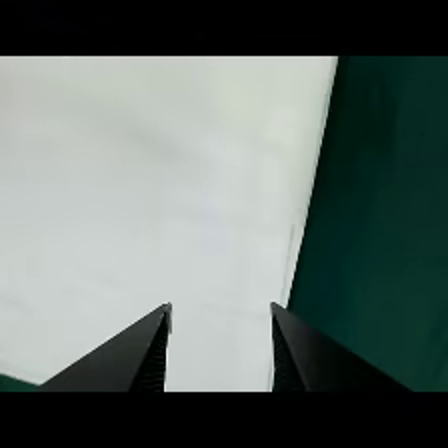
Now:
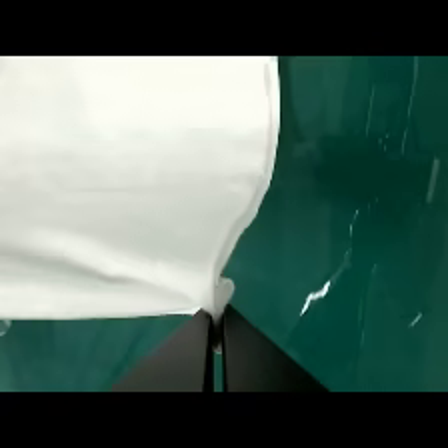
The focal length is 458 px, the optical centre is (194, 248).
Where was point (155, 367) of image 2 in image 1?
on the gripper
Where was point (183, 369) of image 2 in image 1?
on the gripper
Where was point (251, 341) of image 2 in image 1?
on the gripper
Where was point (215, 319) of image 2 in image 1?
on the gripper
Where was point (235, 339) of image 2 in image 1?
on the gripper
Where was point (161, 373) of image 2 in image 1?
on the gripper
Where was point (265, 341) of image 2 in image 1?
on the gripper
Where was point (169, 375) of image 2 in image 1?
on the gripper
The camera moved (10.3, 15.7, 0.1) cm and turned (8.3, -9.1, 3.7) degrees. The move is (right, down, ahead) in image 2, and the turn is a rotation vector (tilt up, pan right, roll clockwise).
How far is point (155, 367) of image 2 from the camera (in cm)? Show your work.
In image 1: it moves with the camera, so can't triangulate
Depth: about 11.6 cm
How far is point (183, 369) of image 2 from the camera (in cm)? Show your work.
In image 1: it moves with the camera, so can't triangulate
Depth: about 11.4 cm
